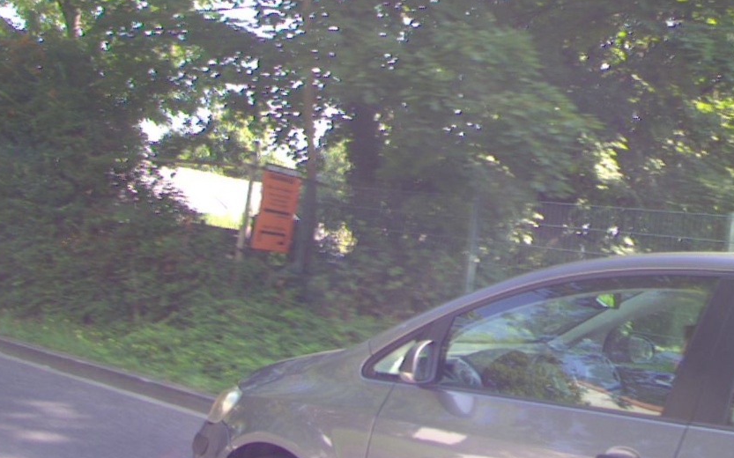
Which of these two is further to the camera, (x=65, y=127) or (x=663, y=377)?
(x=65, y=127)

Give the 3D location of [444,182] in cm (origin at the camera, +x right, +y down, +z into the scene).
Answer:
(82, -46, 900)

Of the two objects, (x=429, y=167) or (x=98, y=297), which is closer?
(x=429, y=167)

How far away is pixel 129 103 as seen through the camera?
35.0 ft

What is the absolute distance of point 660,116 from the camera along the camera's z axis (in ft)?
33.9

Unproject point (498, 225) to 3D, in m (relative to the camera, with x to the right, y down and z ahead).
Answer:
(1.44, -0.04, 9.28)

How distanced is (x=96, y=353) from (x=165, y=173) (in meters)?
2.75

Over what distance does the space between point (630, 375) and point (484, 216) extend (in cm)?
498

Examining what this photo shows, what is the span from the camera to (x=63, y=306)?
990 centimetres

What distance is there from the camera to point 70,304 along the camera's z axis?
393 inches

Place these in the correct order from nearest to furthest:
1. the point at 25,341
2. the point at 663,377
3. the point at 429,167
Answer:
the point at 663,377
the point at 429,167
the point at 25,341

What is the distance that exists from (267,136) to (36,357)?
16.8ft

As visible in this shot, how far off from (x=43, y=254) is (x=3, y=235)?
0.82m

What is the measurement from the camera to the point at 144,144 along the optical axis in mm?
12286

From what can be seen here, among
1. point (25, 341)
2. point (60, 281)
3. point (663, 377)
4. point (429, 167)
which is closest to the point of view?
point (663, 377)

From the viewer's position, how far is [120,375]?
8095 millimetres

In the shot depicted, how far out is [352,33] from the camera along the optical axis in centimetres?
874

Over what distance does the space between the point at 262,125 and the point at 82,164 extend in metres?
3.35

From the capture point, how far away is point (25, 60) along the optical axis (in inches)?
438

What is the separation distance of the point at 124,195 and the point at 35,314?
1584 mm

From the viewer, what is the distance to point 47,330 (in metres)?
9.80

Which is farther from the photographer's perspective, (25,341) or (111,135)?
(111,135)

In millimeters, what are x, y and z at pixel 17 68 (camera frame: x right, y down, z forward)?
(-4041, -1815, 11031)
